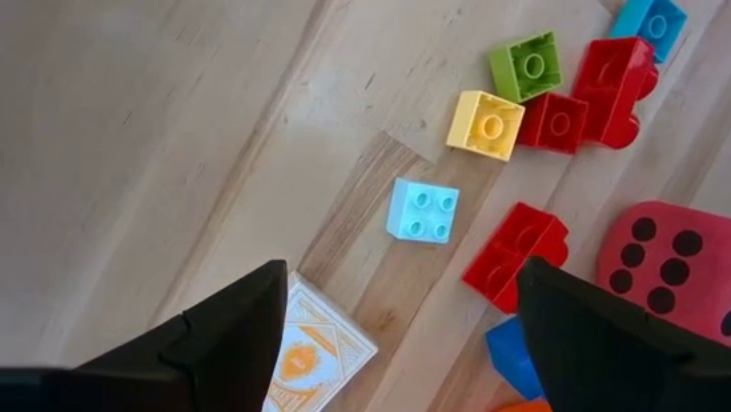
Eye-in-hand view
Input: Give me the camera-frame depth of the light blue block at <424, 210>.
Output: 23.8 centimetres.
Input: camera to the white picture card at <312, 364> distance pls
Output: 23.6 centimetres.
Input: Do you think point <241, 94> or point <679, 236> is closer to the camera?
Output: Point <241, 94>.
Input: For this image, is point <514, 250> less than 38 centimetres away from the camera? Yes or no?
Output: Yes.
